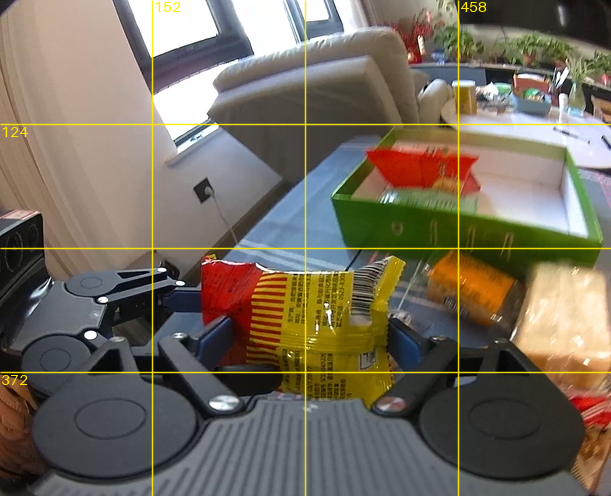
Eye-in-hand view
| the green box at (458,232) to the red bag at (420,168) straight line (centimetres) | 10 |
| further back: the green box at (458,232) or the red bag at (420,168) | red bag |
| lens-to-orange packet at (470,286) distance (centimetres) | 20 |
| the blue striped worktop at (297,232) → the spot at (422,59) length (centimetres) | 240 |
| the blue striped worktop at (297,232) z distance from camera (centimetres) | 38 |
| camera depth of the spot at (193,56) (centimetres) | 100 |
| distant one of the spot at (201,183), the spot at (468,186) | spot at (201,183) |
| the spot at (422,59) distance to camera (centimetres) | 185 |
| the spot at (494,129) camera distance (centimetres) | 68 |
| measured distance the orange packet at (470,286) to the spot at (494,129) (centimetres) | 76 |
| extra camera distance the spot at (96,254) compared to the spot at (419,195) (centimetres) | 49 |
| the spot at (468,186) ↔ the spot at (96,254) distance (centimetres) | 105 |
